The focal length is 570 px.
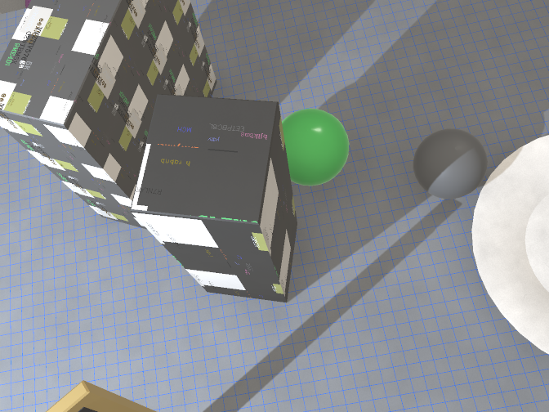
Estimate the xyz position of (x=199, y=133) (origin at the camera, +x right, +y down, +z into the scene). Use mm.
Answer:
(-41, -40, 309)

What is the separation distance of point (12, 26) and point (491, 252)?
0.544m

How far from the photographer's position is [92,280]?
0.507m

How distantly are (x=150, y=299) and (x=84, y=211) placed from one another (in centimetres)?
11.1

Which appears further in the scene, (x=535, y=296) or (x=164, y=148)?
(x=535, y=296)

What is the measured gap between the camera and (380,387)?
45.6 cm

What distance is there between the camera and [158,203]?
297 millimetres

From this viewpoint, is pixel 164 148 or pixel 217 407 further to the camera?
pixel 217 407

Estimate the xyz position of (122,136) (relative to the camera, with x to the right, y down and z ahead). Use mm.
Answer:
(-108, -50, 398)

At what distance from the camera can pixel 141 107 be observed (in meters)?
0.416

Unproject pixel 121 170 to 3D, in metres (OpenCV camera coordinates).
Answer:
(-0.112, -0.026, 0.408)

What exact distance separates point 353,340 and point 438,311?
7.3cm

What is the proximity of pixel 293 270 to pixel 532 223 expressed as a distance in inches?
7.95

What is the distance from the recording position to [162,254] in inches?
20.07

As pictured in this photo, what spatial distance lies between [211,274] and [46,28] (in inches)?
7.92

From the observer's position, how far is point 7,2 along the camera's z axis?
1399 mm

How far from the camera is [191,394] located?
465 mm

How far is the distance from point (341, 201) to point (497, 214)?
129 millimetres

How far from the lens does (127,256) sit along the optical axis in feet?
1.680

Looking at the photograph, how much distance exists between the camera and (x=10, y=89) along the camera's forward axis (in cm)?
33.6
